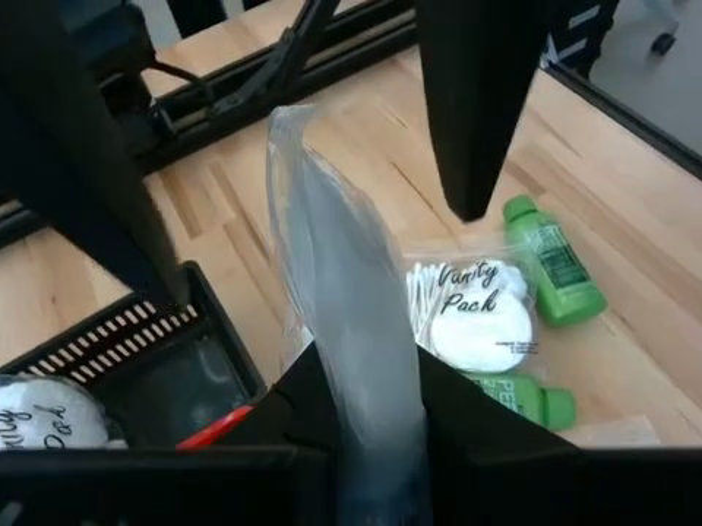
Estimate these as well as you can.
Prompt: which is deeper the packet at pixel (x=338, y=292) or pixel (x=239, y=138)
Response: pixel (x=239, y=138)

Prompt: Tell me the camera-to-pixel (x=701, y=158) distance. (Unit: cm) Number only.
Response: 38.4

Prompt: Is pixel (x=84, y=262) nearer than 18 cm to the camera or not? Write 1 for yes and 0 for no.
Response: 0

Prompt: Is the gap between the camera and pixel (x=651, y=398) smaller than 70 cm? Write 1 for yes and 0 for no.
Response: 1

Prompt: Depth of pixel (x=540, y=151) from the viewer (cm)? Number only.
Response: 40.7

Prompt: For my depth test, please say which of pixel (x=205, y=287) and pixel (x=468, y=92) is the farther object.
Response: pixel (x=205, y=287)

